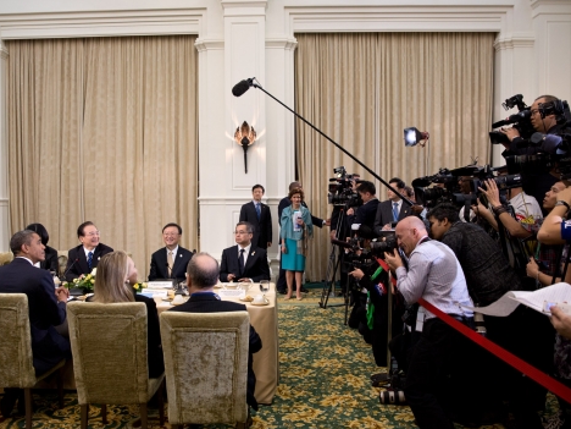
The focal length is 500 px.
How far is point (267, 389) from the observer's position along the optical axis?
3308mm

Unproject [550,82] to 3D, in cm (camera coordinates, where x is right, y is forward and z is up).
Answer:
(375, 739, 186)

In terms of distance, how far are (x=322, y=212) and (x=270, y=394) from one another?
4738 mm

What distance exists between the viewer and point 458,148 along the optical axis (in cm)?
786

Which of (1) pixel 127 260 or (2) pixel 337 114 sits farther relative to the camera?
(2) pixel 337 114

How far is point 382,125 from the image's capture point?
7847mm

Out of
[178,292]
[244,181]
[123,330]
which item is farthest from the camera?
[244,181]

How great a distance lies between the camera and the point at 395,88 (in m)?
7.82

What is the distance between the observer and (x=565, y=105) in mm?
2923

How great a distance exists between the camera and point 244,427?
252cm

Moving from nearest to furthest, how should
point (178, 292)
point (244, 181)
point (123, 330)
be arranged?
point (123, 330) < point (178, 292) < point (244, 181)

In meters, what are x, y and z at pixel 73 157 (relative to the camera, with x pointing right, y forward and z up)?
(-3.34, 7.80, 0.90)

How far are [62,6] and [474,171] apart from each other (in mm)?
6817

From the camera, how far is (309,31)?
7582 mm

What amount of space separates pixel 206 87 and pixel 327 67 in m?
1.87

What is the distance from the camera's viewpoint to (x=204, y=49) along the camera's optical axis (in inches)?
294

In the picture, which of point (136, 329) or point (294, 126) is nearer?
point (136, 329)

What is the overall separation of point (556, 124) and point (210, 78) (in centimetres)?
550

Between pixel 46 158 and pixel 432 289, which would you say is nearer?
pixel 432 289

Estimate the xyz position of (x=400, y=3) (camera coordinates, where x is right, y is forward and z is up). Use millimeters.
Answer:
(1674, 7496, 3077)

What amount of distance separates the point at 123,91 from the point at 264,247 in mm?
3348

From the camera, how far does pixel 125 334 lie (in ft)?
8.46

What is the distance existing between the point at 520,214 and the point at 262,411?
2.18m
